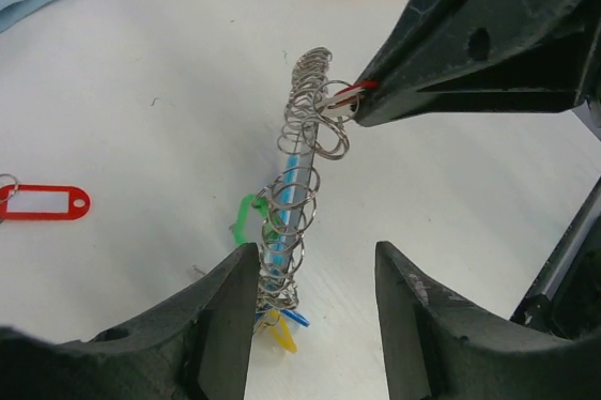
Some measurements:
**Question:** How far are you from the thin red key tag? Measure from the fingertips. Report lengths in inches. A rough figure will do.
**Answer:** 7 inches

